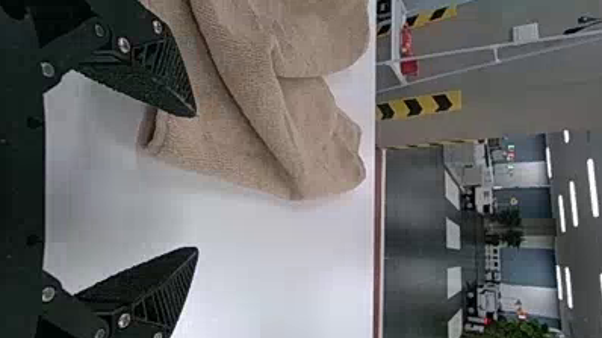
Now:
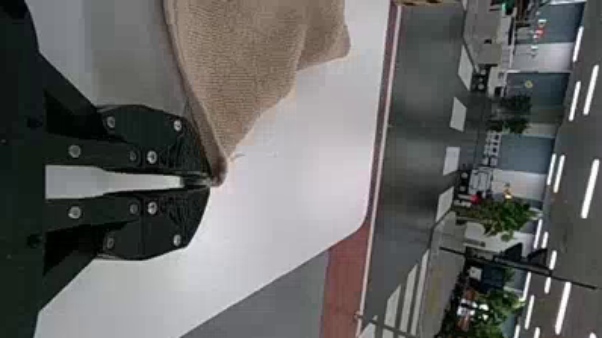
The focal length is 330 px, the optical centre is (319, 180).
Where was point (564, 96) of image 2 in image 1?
[551, 209]
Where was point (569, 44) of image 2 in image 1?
[541, 163]
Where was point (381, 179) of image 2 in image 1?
[384, 313]
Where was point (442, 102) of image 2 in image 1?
[435, 224]
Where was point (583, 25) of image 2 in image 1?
[548, 146]
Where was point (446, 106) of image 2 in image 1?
[439, 225]
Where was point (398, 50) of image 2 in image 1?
[387, 185]
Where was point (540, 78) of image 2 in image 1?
[523, 192]
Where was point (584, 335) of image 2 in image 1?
out of view
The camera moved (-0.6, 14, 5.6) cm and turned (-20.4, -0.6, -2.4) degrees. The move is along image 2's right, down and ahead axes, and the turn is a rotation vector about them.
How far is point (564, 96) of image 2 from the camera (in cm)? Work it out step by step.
Same point in image 1: (551, 209)
Lens distortion: small
With the camera's turn undone = (551, 209) rotated by (20.4, 0.6, 2.4) degrees = (564, 99)
Shift in y = 99 - 96 = 3 px, too small to triangulate
Depth by eye ≈ 1124.1 cm
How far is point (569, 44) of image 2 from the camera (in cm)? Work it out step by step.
Same point in image 1: (541, 163)
Lens distortion: small
With the camera's turn undone = (541, 163) rotated by (20.4, 0.6, 2.4) degrees = (568, 48)
Shift in y = 48 - 44 = 4 px, too small to triangulate
Depth by eye ≈ 1104.0 cm
